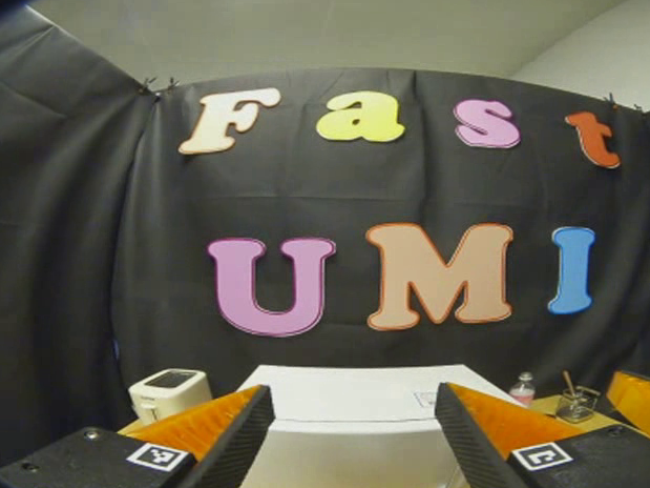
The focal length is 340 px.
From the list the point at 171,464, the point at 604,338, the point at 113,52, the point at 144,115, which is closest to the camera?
the point at 171,464

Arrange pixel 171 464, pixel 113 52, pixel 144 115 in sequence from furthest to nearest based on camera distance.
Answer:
pixel 113 52
pixel 144 115
pixel 171 464

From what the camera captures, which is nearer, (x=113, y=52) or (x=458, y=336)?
(x=458, y=336)

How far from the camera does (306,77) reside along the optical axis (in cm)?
80.6

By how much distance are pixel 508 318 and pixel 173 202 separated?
89.8 centimetres

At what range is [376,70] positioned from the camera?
0.80 meters

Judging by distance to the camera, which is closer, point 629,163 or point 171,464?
point 171,464

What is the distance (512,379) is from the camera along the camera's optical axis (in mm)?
692

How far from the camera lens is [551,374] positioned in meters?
0.63

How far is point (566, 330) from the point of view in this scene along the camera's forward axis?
2.258 feet

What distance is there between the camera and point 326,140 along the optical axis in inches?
30.94

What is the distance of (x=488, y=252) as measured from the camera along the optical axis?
0.74 metres

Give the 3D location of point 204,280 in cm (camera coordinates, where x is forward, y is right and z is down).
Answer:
(76.8, -29.2, 9.5)

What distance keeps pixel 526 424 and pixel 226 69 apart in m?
1.97

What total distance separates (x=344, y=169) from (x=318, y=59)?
110.8 centimetres

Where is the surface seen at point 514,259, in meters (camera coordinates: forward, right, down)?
(0.733, 0.464, 0.038)

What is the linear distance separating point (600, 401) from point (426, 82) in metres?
1.06

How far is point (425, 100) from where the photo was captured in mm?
784

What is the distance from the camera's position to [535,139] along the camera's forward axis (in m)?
0.76

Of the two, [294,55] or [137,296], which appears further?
[294,55]

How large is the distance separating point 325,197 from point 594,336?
788mm

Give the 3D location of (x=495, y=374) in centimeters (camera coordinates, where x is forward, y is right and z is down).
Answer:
(70.1, 42.1, 36.9)

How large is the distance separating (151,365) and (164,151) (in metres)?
0.64
